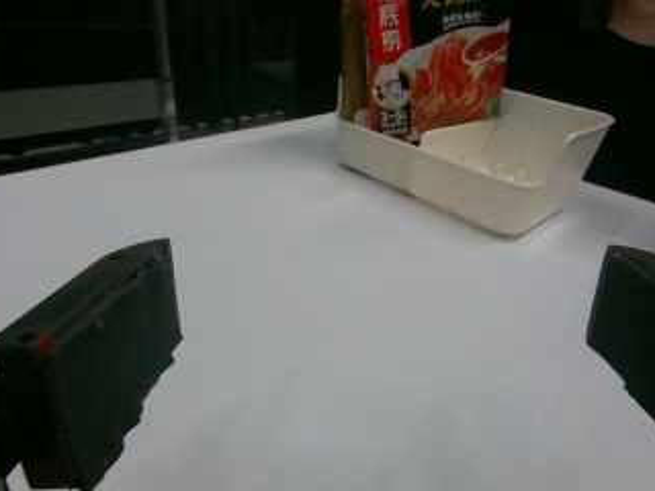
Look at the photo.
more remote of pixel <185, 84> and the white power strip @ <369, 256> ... White power strip not found
white plastic bin (x, y) ... <510, 189>
sauce packet in view ... True
